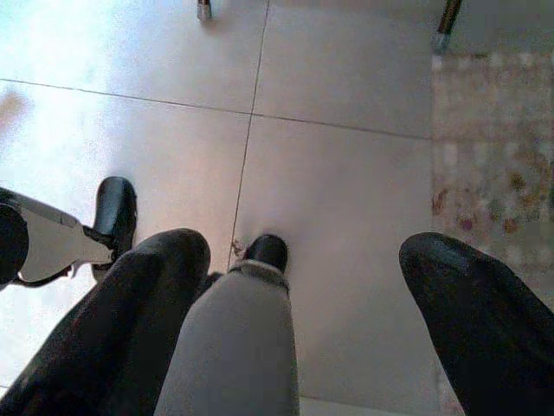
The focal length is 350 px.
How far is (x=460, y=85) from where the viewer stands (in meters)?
0.60

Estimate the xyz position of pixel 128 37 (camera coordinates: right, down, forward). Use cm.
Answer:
(-26.1, -29.3, 61.6)

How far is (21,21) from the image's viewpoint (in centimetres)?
62.7

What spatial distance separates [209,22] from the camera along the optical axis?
0.61m

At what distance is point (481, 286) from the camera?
70mm

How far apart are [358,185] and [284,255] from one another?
176 millimetres

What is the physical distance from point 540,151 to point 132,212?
718 millimetres

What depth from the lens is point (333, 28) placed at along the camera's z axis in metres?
0.60

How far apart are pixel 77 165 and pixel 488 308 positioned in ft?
2.29

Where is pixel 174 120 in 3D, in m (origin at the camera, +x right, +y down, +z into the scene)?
(-0.180, -0.148, 0.618)

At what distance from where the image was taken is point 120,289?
0.216ft

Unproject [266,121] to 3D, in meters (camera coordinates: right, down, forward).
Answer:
(-0.018, -0.143, 0.610)

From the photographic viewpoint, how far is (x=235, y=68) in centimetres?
60.9

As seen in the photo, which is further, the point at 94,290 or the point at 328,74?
the point at 328,74

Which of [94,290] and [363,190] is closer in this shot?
[94,290]

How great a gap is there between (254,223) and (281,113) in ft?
0.64

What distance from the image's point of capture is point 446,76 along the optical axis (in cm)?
60.0

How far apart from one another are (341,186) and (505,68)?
0.34 m

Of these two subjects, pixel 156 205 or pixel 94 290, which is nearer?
pixel 94 290

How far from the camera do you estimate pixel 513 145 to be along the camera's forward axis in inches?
23.63

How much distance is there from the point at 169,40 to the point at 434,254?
0.65 m
